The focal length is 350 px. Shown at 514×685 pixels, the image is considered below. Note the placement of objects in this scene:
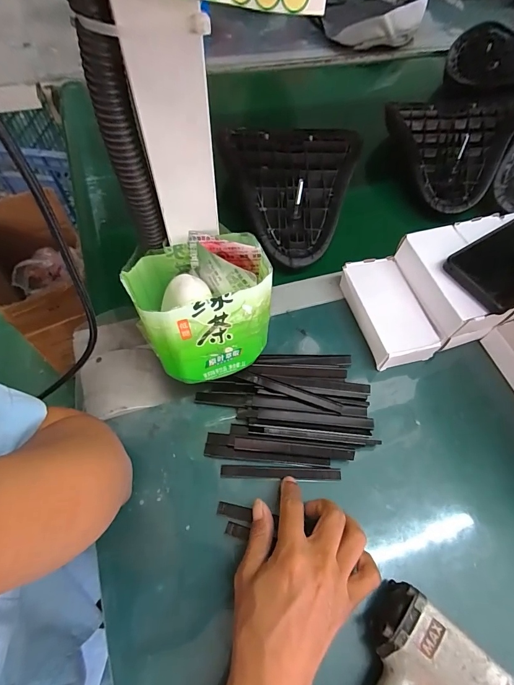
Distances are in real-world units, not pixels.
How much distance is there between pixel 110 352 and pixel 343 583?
302 millimetres

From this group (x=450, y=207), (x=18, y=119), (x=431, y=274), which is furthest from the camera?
(x=18, y=119)

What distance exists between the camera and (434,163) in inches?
21.60

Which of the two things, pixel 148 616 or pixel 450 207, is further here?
pixel 450 207

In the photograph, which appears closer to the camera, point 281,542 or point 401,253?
point 281,542

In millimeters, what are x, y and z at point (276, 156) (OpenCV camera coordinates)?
(27, -242, 503)

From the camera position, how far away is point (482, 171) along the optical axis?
52.9 cm

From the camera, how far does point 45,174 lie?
1167 millimetres

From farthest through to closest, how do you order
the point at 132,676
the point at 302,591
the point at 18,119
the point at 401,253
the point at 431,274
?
the point at 18,119
the point at 401,253
the point at 431,274
the point at 132,676
the point at 302,591

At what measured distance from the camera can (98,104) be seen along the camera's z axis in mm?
211

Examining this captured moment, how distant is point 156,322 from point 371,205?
0.441m

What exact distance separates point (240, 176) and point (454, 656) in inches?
20.18

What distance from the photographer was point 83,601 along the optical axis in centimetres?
36.2

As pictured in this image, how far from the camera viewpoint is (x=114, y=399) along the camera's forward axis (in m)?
0.341

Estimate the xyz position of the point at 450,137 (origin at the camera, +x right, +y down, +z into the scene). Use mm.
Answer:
(296, -303, 566)

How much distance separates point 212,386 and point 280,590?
19.4 centimetres

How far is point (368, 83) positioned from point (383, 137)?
0.945 ft

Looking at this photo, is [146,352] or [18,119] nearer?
[146,352]

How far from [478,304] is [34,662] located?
0.535m

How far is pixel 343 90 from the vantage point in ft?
2.787

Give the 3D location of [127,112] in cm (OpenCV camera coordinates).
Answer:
(-7.2, -12.7, 21.8)

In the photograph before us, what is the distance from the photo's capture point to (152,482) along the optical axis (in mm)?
304

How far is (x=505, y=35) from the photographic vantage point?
2.444 ft
